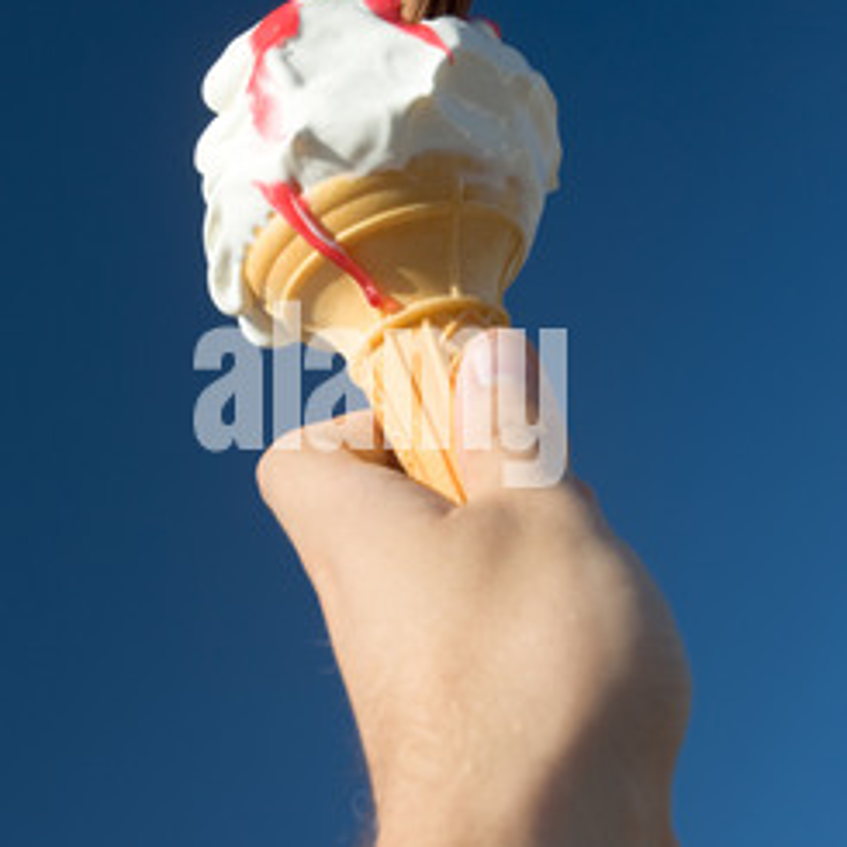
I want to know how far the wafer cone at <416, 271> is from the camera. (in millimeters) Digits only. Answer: 439
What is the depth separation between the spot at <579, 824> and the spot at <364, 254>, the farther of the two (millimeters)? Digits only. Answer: 166
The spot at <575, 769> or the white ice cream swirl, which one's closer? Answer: spot at <575, 769>
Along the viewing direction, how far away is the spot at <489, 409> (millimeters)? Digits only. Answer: 371
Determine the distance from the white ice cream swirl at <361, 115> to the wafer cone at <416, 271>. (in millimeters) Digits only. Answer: 37
